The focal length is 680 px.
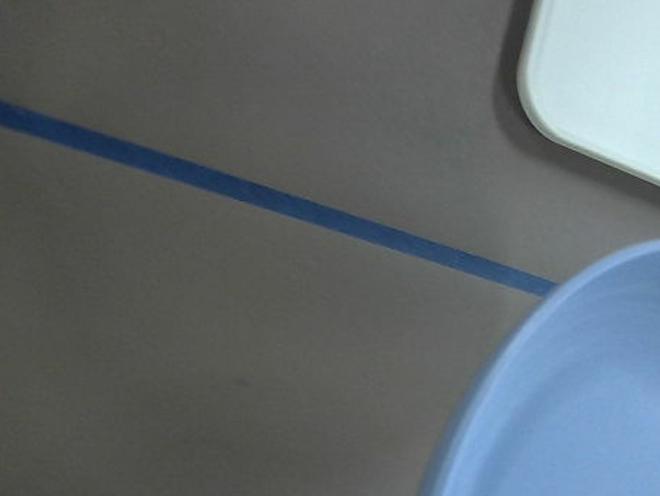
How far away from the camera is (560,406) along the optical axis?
19.8 centimetres

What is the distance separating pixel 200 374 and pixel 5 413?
0.077 m

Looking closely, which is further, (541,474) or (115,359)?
(115,359)

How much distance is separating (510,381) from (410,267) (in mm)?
148

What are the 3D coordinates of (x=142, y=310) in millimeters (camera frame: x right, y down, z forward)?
(-79, 26, 287)

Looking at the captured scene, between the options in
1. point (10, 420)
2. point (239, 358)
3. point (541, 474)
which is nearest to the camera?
point (541, 474)

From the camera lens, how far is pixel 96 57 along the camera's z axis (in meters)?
0.289

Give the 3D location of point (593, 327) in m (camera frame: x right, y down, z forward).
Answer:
(0.079, 0.024, 0.200)

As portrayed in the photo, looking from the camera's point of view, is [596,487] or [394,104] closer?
[596,487]

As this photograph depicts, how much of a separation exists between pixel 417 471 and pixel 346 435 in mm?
43

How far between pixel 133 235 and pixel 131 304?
0.029m

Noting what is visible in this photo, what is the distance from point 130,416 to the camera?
28.2cm

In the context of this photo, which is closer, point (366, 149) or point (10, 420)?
point (10, 420)

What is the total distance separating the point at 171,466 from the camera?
0.286m

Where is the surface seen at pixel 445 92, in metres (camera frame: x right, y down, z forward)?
(0.058, -0.077, 0.343)

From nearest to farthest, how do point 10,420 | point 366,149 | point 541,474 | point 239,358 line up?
point 541,474, point 10,420, point 239,358, point 366,149

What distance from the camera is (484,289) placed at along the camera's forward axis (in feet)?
1.123

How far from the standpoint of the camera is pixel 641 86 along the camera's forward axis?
0.383 metres

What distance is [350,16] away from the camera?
0.329 meters

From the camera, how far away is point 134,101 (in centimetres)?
29.3

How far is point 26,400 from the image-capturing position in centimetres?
27.0

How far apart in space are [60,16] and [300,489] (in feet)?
0.744

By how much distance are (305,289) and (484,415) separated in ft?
0.482
